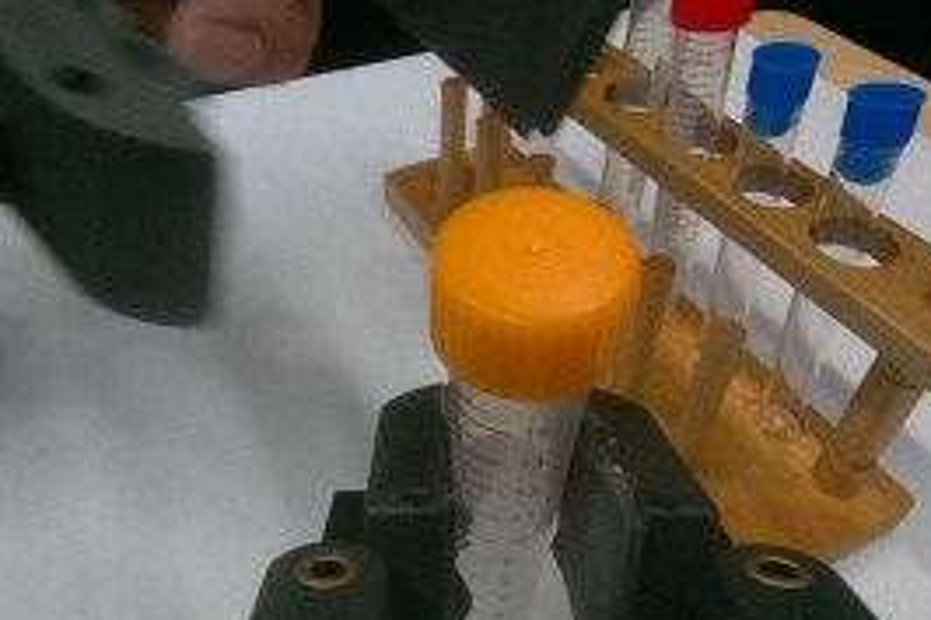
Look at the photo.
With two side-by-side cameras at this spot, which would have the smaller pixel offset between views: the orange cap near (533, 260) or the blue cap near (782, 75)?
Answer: The blue cap.
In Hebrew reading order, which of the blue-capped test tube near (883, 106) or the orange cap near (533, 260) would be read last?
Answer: The orange cap.
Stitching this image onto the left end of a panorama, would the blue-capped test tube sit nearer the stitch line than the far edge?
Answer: Yes.
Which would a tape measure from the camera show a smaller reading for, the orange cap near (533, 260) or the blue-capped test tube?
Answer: The orange cap.
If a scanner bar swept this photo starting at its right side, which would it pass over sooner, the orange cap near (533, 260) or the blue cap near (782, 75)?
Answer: The blue cap.
